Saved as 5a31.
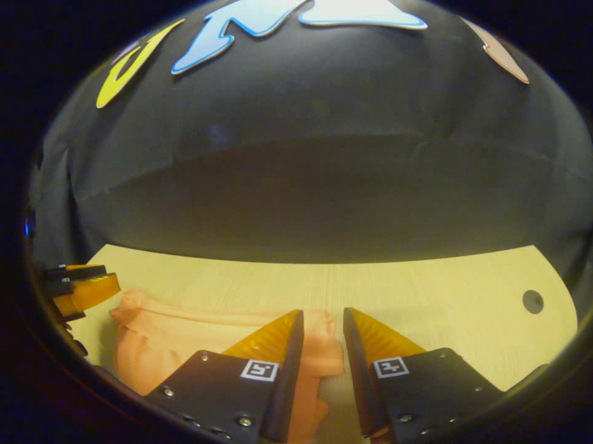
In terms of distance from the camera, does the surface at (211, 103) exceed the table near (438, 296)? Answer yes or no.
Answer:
yes
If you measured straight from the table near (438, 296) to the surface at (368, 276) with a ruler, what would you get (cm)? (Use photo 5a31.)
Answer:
roughly 10 cm
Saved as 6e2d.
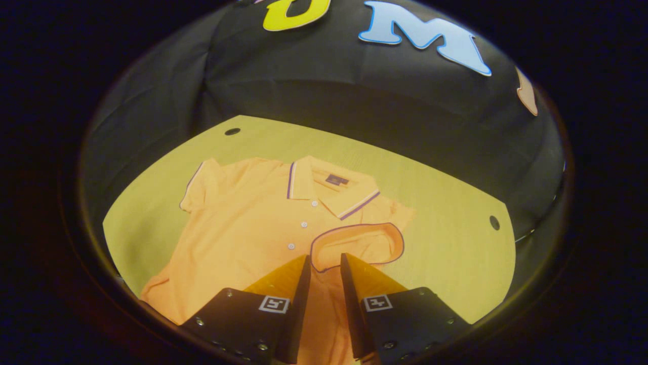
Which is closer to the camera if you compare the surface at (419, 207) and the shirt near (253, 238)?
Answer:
the shirt near (253, 238)
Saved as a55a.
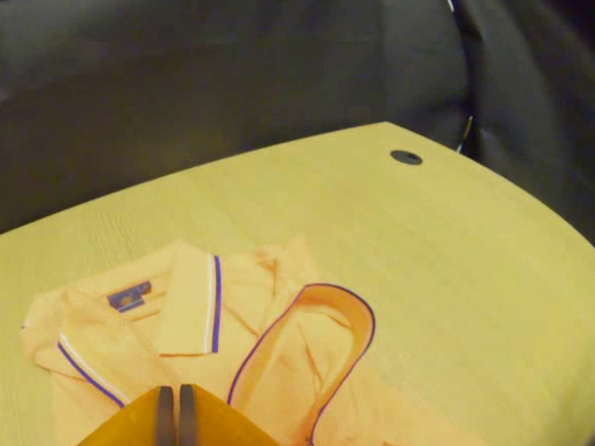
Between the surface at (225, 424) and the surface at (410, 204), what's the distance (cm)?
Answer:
roughly 37 cm
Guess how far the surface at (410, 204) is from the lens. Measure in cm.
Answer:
roughly 41 cm
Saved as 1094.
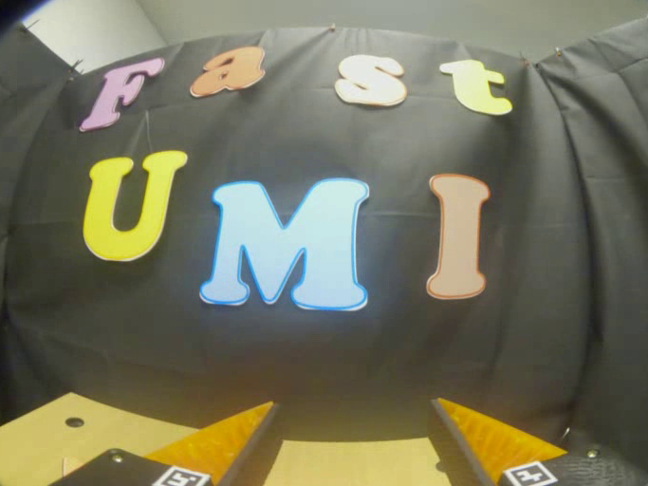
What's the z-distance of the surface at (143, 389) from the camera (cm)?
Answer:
roughly 59 cm
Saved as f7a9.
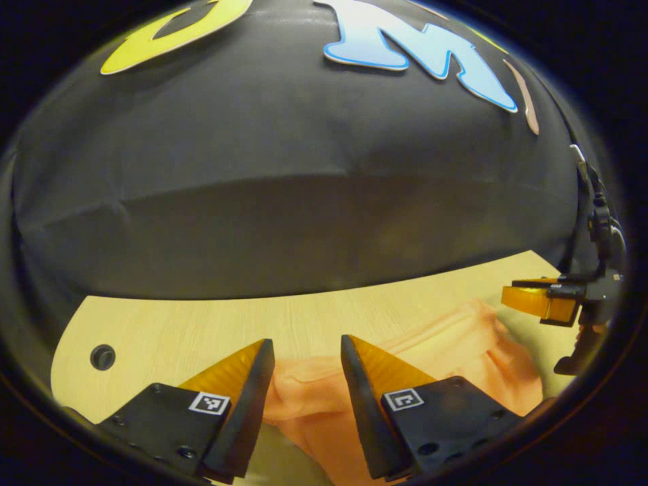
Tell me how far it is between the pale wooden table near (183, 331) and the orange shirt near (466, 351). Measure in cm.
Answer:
roughly 37 cm
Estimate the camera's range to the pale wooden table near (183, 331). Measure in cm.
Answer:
roughly 22 cm
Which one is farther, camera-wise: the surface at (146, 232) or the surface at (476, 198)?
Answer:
the surface at (476, 198)
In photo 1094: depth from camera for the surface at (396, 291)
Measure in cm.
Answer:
roughly 62 cm
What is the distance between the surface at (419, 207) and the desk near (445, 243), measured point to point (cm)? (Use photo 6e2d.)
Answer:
roughly 10 cm
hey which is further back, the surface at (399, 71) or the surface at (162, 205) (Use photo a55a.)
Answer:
the surface at (399, 71)
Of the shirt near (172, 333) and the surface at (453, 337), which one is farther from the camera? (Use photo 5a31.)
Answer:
the shirt near (172, 333)
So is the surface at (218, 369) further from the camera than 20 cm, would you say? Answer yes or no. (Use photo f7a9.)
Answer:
no
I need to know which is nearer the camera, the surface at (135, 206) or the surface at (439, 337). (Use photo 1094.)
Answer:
the surface at (439, 337)
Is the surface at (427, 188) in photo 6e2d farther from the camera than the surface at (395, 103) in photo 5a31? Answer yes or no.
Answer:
yes
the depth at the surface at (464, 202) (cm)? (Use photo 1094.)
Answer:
roughly 66 cm
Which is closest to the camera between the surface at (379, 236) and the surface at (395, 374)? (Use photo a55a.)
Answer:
the surface at (395, 374)
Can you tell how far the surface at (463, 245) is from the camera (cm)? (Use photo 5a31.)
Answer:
roughly 22 cm
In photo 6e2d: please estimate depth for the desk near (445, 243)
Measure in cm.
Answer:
roughly 21 cm
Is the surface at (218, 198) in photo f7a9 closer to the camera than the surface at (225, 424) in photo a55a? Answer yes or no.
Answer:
no
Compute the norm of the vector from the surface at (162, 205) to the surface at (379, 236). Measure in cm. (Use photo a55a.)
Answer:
roughly 26 cm
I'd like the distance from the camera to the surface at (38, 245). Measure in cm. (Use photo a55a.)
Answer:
roughly 29 cm
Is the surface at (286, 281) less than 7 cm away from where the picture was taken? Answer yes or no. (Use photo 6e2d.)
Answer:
no
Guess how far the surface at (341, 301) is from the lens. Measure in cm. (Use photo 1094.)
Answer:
roughly 62 cm
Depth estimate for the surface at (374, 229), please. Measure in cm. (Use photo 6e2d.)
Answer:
roughly 20 cm
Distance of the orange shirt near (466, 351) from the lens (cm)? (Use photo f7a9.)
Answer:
roughly 20 cm
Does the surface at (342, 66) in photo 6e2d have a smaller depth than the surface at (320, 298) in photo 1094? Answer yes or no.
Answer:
yes
